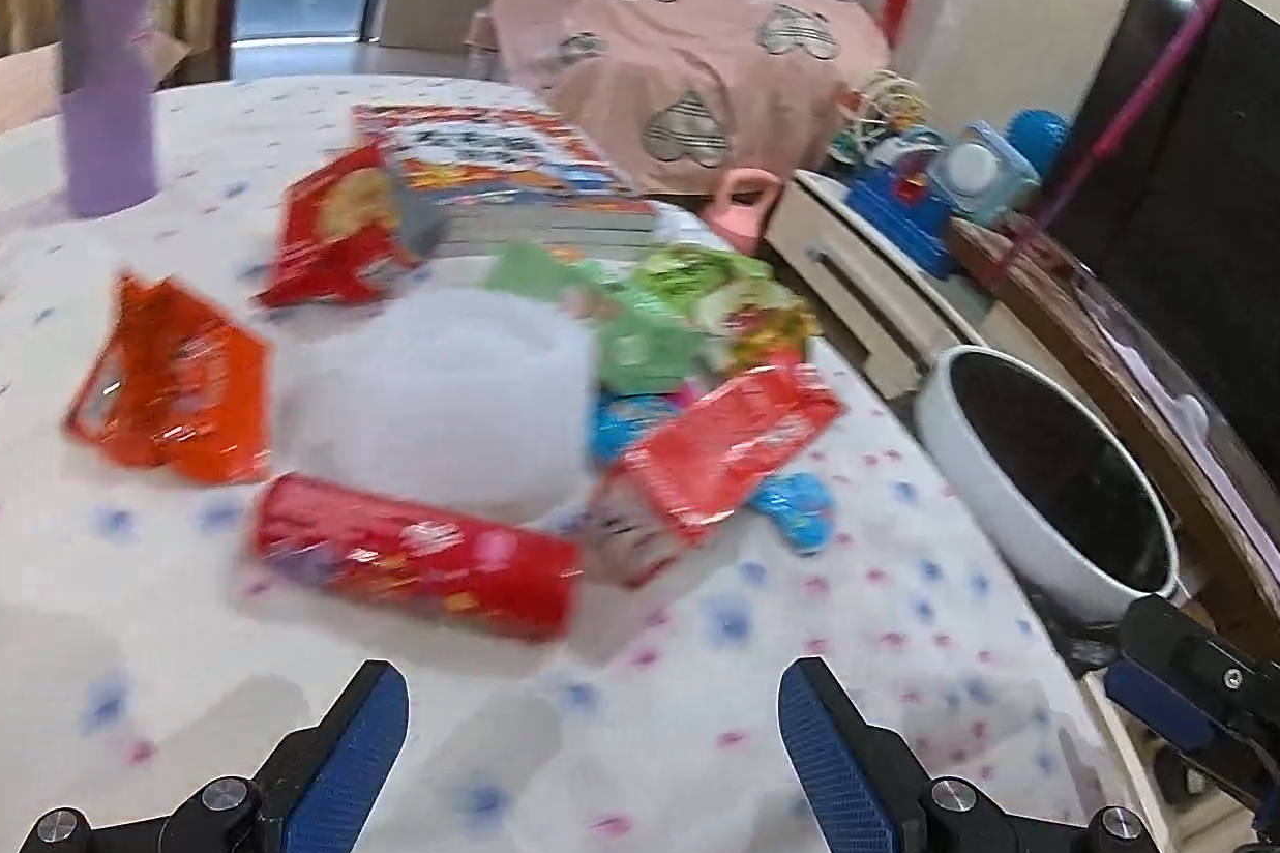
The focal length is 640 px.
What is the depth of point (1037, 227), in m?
0.801
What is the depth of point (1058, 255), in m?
0.933
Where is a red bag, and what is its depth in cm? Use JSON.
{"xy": [333, 232], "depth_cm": 24.2}
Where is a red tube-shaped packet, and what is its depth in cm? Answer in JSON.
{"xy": [411, 558], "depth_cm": 16.1}
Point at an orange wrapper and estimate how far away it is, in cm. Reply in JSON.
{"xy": [174, 386], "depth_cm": 17.9}
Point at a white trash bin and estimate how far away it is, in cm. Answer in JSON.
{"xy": [1047, 483], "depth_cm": 38.0}
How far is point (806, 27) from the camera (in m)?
1.157
